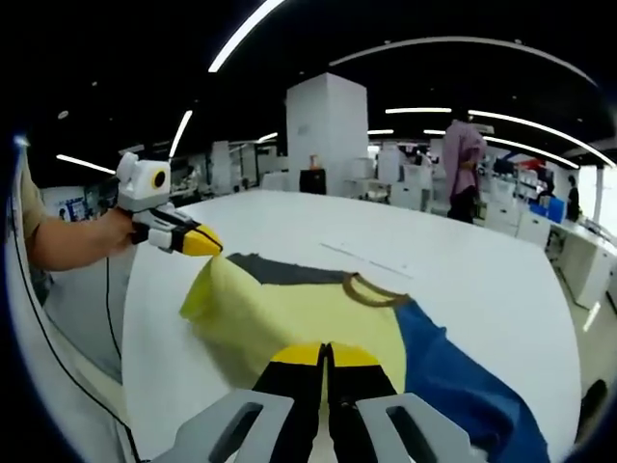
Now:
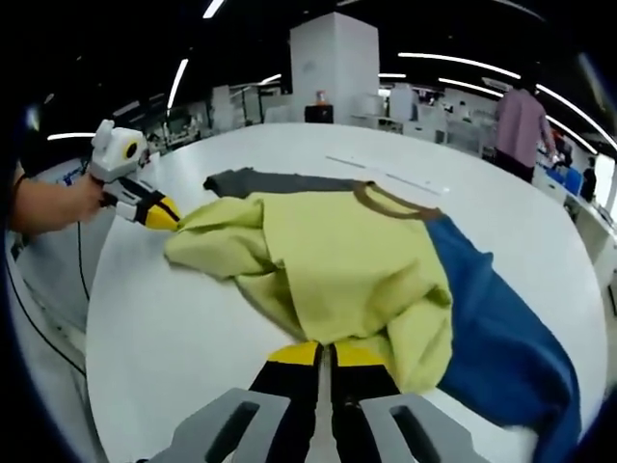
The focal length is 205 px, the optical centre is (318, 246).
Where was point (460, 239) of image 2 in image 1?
[421, 317]
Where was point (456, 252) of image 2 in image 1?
[416, 328]
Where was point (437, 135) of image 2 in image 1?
[423, 194]
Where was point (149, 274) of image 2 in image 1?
[185, 345]
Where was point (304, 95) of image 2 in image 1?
[298, 158]
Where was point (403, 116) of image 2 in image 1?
[391, 177]
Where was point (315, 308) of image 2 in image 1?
hidden
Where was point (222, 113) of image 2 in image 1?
[220, 168]
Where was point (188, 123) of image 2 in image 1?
[188, 176]
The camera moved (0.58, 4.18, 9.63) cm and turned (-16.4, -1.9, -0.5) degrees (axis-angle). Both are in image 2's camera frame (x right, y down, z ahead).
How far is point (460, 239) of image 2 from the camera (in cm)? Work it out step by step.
Same point in image 1: (421, 317)
Lens distortion: too large to triangulate
Depth ≈ 19.9 cm
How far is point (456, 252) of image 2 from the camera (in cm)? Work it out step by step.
Same point in image 1: (416, 328)
Lens distortion: too large to triangulate
Depth ≈ 18.4 cm
